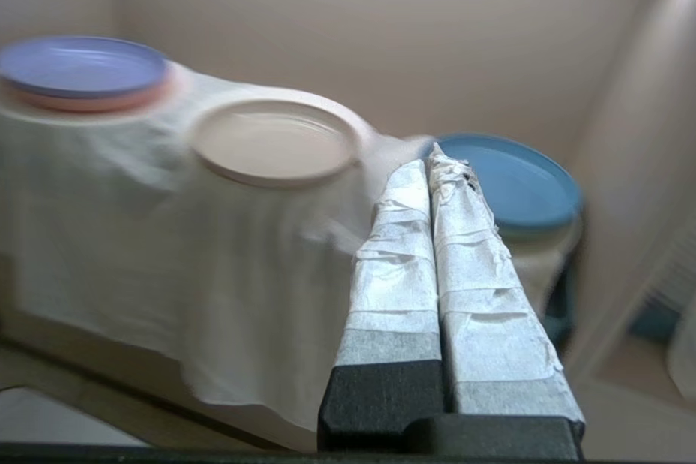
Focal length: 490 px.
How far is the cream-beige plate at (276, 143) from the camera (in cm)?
58.3
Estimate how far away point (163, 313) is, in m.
0.58
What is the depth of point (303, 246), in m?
0.52
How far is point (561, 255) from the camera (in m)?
0.52
